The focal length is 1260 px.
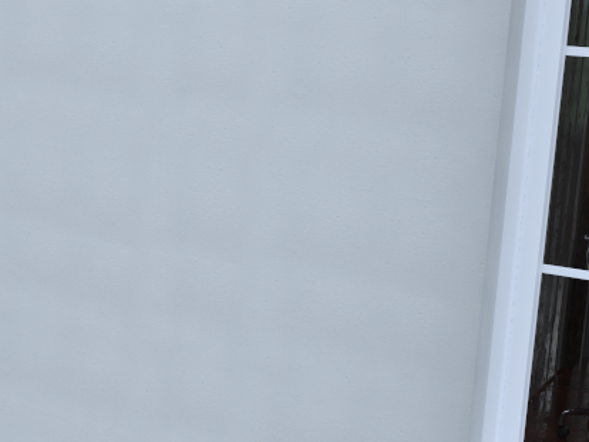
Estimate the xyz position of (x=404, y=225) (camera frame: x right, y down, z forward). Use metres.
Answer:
(0.30, 0.01, 3.48)

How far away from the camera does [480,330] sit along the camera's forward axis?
3.16 metres

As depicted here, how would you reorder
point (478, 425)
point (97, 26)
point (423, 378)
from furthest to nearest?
1. point (97, 26)
2. point (423, 378)
3. point (478, 425)

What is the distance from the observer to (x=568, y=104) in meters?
6.58

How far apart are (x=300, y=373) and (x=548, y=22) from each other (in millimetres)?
1242

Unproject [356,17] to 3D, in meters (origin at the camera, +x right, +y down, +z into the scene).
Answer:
(0.17, -0.55, 3.46)

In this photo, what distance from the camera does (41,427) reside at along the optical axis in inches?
163

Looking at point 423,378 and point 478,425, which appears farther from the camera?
point 423,378

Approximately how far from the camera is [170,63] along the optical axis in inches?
147

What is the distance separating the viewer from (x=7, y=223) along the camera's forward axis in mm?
4084

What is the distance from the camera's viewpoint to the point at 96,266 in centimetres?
395

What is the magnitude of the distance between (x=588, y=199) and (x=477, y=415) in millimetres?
4138

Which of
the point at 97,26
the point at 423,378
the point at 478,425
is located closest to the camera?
the point at 478,425

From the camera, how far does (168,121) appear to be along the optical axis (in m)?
3.76

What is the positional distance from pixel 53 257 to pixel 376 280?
3.66 ft

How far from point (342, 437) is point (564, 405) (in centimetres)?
328

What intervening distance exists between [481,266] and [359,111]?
1.77 feet

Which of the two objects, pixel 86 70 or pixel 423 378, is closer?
pixel 423 378

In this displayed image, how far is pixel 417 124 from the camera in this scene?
11.2 ft

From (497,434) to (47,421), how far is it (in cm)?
158

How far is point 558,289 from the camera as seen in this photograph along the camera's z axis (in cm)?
693

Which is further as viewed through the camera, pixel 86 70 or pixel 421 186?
pixel 86 70

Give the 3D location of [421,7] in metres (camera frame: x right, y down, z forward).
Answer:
(0.34, -0.57, 3.38)
